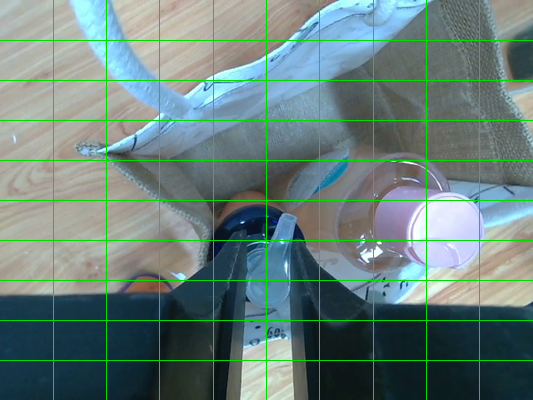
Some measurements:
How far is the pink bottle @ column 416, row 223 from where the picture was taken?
approximately 0.117m
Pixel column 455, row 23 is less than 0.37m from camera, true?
yes
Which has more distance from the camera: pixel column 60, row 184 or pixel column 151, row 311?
pixel column 60, row 184
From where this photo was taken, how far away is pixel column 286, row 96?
approximately 0.292m
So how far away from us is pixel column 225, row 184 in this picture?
approximately 0.308m
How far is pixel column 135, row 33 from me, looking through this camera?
approximately 0.285m
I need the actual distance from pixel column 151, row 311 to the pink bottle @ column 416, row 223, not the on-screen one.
approximately 0.106m
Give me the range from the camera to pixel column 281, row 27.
approximately 0.297m
